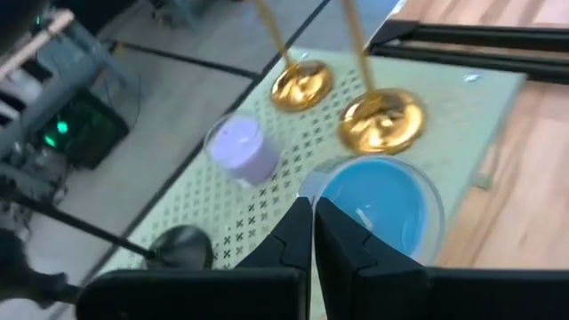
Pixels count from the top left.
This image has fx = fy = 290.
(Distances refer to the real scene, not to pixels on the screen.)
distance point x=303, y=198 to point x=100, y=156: 290.7 centimeters
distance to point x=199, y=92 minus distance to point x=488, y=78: 234.0 centimeters
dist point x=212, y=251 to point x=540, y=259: 30.2 centimeters
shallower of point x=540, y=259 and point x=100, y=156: point x=540, y=259
